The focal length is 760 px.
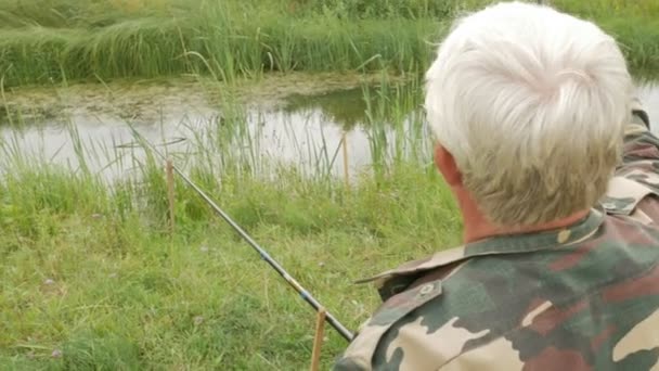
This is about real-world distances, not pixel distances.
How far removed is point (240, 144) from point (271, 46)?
11.5ft

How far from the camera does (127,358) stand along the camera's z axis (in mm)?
2398

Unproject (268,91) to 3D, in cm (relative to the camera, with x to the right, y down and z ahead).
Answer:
(-60, -92, 741)

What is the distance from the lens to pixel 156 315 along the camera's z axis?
8.70 feet

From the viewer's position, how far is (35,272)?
10.0 ft

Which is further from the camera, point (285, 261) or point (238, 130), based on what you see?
point (238, 130)

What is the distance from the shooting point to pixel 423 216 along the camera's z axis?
132 inches

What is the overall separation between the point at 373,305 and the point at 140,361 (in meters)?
0.81

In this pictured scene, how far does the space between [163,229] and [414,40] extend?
409cm

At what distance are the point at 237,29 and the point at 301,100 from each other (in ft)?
3.19

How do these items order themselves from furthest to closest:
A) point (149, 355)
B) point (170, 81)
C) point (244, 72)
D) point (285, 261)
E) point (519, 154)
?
point (170, 81), point (244, 72), point (285, 261), point (149, 355), point (519, 154)

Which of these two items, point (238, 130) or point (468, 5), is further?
point (468, 5)

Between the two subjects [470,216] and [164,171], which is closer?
[470,216]

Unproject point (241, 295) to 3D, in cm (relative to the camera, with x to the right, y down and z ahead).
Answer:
(-32, 39, 272)

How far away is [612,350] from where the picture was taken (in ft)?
3.15

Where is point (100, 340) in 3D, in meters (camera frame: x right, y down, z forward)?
(-0.73, 0.49, 2.43)

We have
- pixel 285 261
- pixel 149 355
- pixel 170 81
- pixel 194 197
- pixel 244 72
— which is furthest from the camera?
pixel 170 81

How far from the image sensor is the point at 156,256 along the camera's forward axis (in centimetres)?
314

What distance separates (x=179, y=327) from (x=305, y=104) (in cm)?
493

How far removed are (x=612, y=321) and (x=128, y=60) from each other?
290 inches

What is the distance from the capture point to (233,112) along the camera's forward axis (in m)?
4.32

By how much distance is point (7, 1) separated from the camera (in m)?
8.22

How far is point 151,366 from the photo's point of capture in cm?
241
